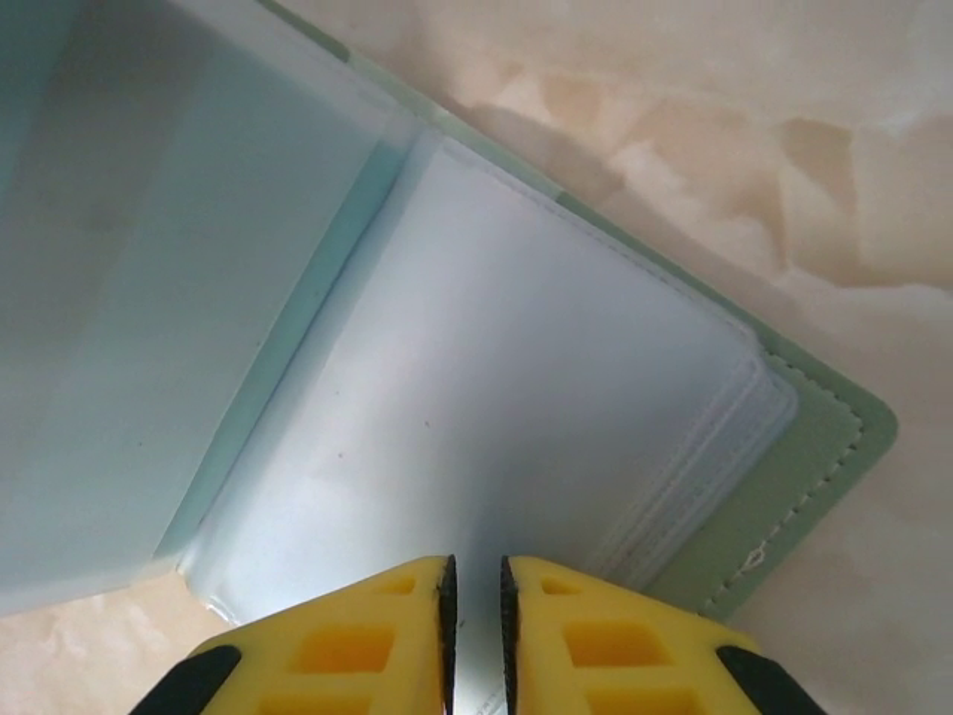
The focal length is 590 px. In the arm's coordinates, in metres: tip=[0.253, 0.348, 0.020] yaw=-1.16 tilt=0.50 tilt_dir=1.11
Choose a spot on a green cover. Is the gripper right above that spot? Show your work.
Green cover: pixel (842, 431)
Spot straight below the gripper: (494, 567)
Offset right in the picture ≈ 0.052 m
Offset up in the picture ≈ 0.026 m
Picture right, in the arm's axes = (cos(yaw), sin(yaw)) = (cos(-1.16), sin(-1.16)) = (0.399, -0.917)
Picture up, in the arm's axes = (-sin(yaw), cos(yaw)) = (0.917, 0.399)
Move = offset right × picture right + offset up × picture up = 0.052 × (0.399, -0.917) + 0.026 × (0.917, 0.399) = (0.045, -0.037) m
Target = tip + move = (0.253, 0.348) + (0.045, -0.037) = (0.298, 0.311) m
Length of the move = √(0.045² + (-0.037)²) = 0.058 m
Lined up (within 0.02 m)? 0.058 ≥ 0.02, so no
